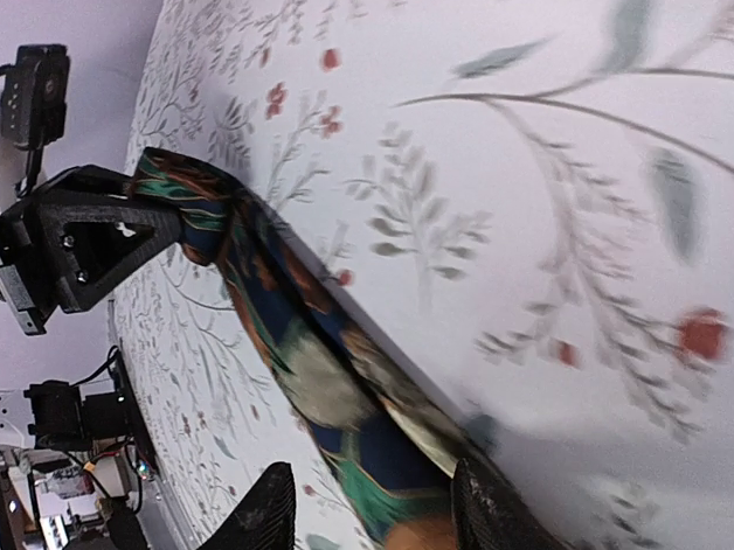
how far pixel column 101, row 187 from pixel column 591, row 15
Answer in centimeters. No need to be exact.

24cm

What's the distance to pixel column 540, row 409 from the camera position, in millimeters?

83mm

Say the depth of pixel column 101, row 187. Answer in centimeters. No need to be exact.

19cm

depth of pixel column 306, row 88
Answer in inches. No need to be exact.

6in

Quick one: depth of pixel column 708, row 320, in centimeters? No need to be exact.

6cm

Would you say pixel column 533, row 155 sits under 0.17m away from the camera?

Yes

